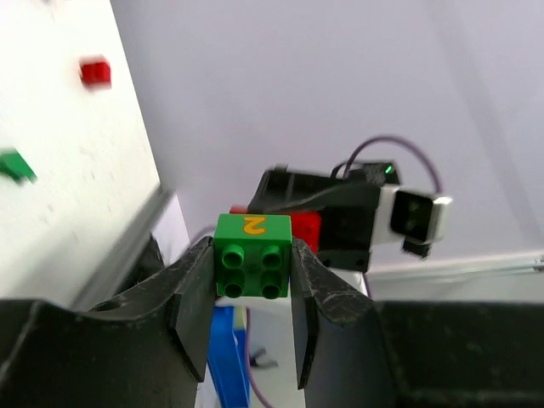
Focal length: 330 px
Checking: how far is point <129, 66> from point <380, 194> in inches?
23.1 inches.
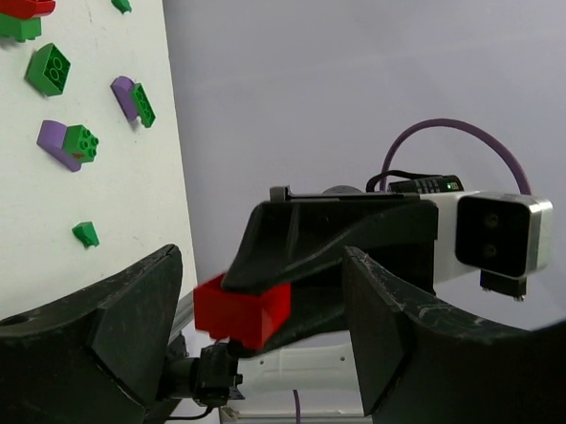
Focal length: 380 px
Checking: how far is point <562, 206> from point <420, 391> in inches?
35.1 inches.
